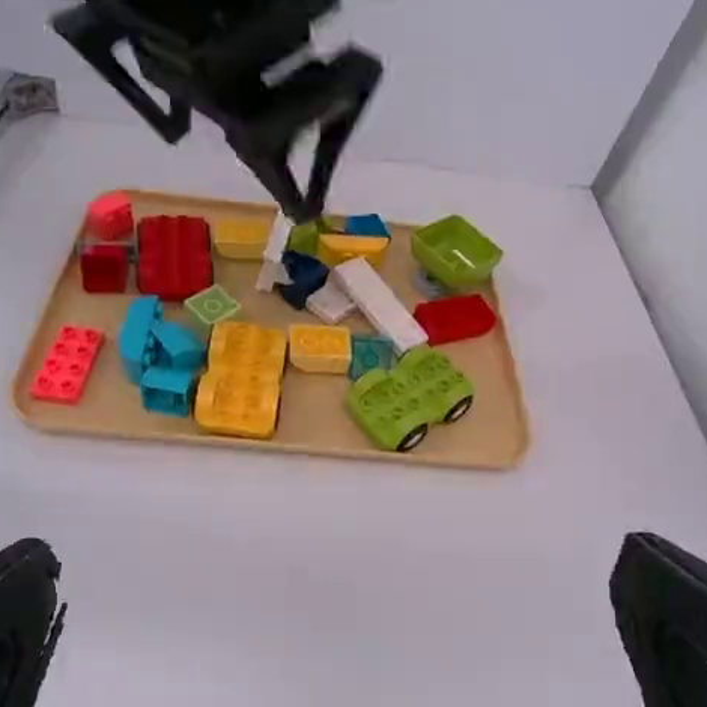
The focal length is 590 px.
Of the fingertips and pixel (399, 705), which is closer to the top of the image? the fingertips
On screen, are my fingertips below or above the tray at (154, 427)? below
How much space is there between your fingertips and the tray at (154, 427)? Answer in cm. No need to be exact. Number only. 35
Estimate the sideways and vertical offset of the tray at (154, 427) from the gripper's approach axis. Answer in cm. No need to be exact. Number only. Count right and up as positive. [-13, -16]
